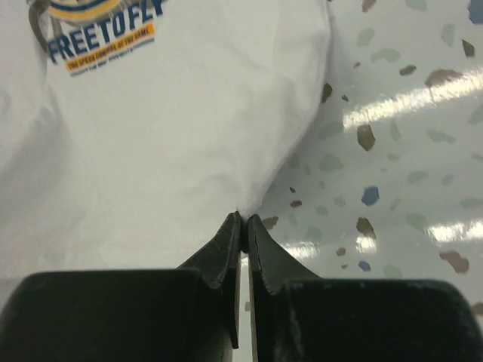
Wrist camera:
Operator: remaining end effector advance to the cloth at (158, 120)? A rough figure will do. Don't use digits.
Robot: sixteen centimetres
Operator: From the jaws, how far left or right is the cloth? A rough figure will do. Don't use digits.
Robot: nine centimetres to the left
